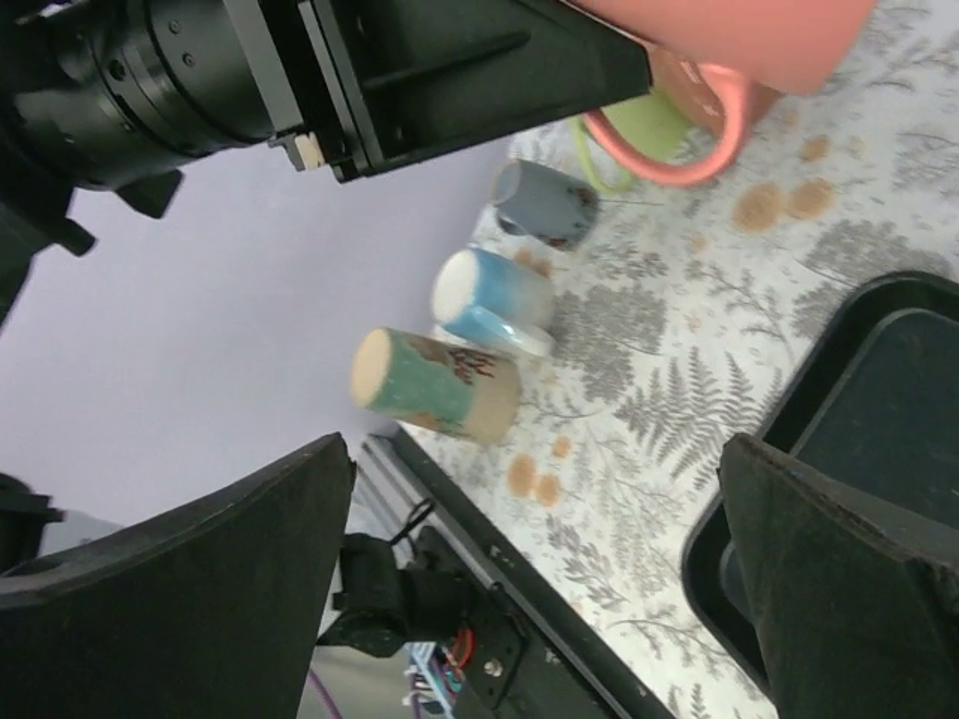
Operator: Suppose a coordinate system puts the salmon-pink square-based ceramic mug at (772,44) at a higher x than the green mug at (441,385). Toward which image side, left or right, does x increase?
A: left B: right
Robot: B: right
Operator: From the camera's view, is the claim 'the green mug at (441,385) is not right of the pink handle' mistaken?
A: yes B: no
Robot: B: no
Operator: Zoomed in at the top of this image and scrolling down, which of the green mug at (441,385) or the salmon-pink square-based ceramic mug at (772,44) comes into view first?
A: the salmon-pink square-based ceramic mug B: the green mug
Robot: A: the salmon-pink square-based ceramic mug
Operator: With x increasing rightward, is the step dx from the salmon-pink square-based ceramic mug at (772,44) to the image centre positive?
A: no B: yes
Robot: A: no
